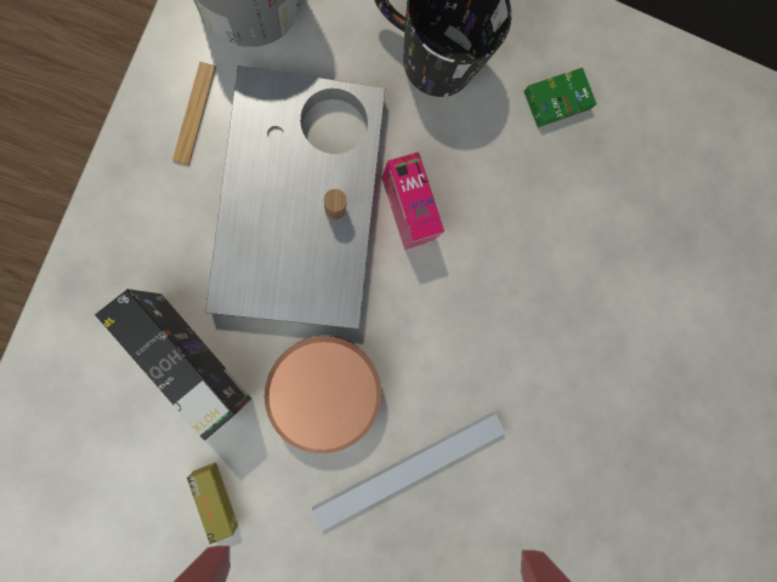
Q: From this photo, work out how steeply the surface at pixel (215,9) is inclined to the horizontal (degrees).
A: 89
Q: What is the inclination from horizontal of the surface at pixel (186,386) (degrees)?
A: 0
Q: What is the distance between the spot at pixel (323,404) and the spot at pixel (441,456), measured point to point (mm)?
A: 106
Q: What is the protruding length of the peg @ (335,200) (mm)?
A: 31
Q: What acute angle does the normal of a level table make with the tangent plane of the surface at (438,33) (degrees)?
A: 90
